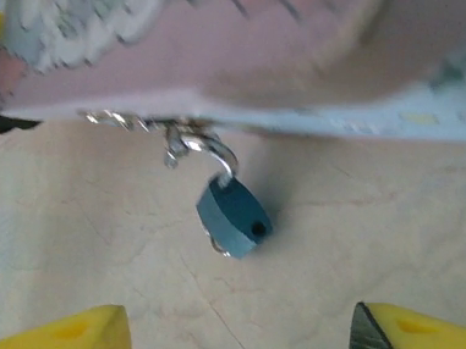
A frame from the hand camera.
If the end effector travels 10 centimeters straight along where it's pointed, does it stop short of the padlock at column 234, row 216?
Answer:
Nope.
